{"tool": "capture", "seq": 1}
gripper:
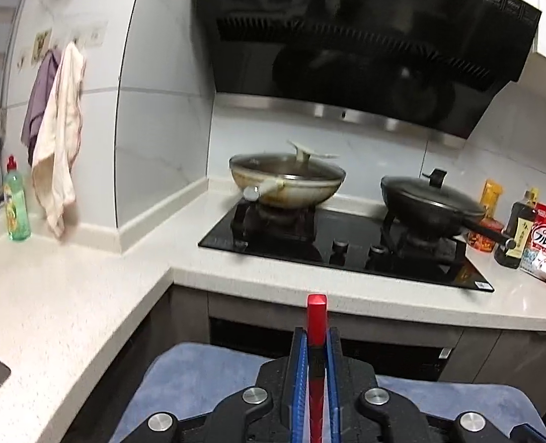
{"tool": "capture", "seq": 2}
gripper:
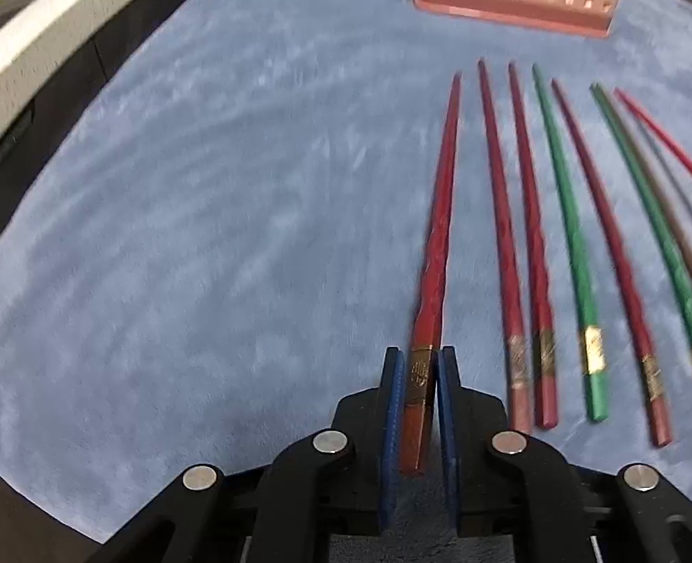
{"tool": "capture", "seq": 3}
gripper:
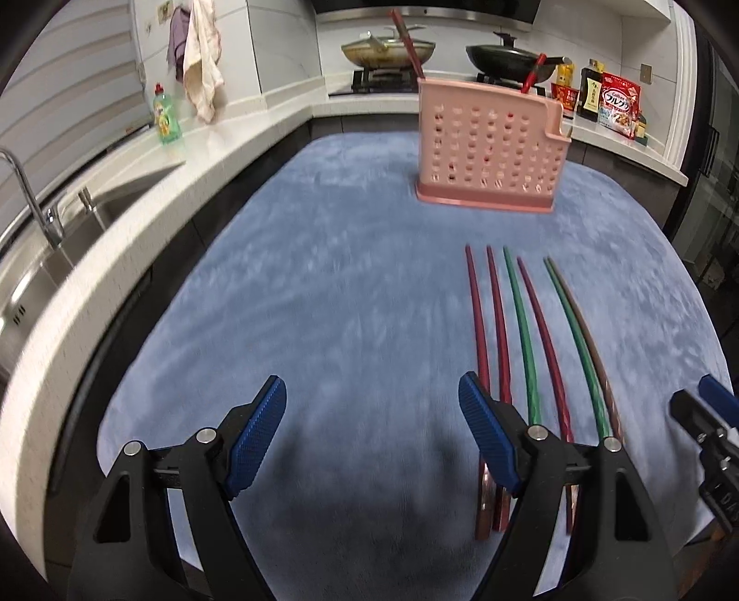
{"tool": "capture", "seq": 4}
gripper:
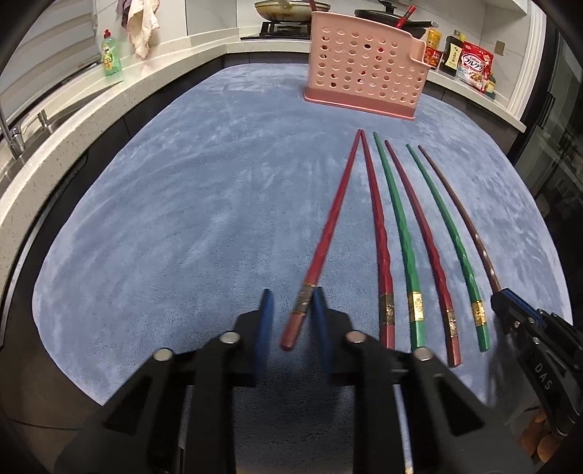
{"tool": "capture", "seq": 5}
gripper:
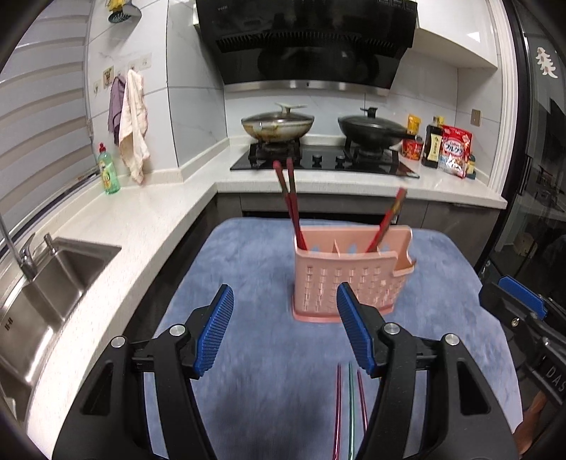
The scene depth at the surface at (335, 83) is 36 inches.
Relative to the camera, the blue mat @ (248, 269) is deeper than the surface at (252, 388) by 8 inches.
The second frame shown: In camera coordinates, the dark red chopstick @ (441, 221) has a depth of 7 inches.
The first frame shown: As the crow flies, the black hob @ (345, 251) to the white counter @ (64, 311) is 25 inches.
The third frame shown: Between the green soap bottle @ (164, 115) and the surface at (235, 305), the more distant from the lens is the green soap bottle @ (164, 115).
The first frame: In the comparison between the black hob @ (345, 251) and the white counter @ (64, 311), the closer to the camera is the white counter.
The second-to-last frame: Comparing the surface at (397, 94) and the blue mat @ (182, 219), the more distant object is the surface at (397, 94).
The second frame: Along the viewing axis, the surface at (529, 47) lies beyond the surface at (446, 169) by 3 inches.
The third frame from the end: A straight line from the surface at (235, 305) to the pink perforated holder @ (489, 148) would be 12 inches long.
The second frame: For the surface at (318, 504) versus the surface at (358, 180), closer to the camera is the surface at (318, 504).
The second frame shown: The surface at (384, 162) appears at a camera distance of 8 inches.
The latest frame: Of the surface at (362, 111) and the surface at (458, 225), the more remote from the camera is the surface at (362, 111).
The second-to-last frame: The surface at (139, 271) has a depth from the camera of 5 inches.
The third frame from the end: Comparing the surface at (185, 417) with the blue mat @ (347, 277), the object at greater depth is the blue mat @ (347, 277).
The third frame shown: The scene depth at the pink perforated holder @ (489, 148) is 10 inches.
